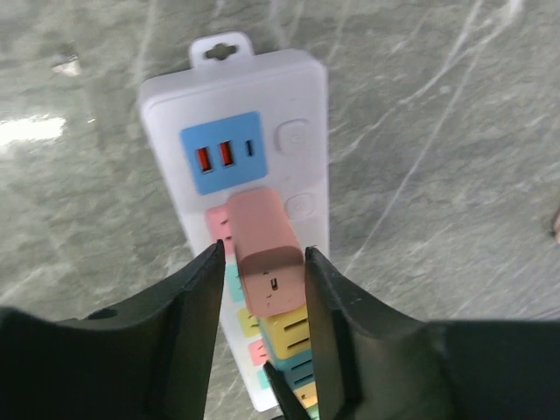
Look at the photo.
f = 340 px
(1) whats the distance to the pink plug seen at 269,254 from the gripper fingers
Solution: Roughly 12 millimetres.
